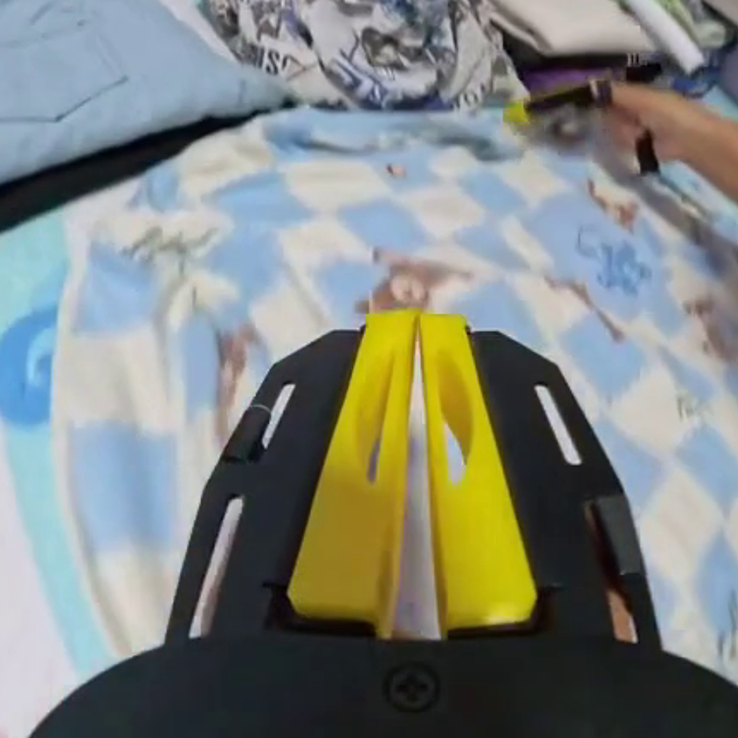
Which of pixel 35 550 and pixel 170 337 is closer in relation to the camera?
pixel 35 550

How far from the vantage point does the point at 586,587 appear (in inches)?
2.47

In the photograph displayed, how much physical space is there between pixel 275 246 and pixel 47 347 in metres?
0.190

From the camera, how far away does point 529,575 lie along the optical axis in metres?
0.066

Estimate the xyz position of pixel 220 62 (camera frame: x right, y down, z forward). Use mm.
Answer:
(-153, -292, 402)

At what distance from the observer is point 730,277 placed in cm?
55.2

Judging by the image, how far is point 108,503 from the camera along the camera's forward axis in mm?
258

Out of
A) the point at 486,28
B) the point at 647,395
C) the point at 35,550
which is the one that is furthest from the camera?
the point at 486,28

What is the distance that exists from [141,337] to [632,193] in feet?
2.144

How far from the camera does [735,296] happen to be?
53.0cm

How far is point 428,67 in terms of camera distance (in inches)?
19.56

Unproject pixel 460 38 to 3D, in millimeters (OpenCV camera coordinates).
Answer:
(110, -423, 520)

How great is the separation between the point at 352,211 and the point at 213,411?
0.224 meters

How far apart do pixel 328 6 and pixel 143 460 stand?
1.610 ft

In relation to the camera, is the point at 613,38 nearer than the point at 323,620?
No

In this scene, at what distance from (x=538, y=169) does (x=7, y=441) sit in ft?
2.018

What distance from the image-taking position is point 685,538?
31.9 cm

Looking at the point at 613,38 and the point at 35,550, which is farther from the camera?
the point at 613,38

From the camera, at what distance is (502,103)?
60.4 centimetres

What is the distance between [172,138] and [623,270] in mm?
501

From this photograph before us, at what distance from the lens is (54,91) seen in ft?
1.100

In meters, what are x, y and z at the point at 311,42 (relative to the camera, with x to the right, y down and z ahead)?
(-0.071, -0.347, 0.443)

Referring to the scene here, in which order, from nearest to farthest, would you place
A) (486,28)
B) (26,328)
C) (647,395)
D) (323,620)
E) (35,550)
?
(323,620) < (35,550) < (26,328) < (647,395) < (486,28)
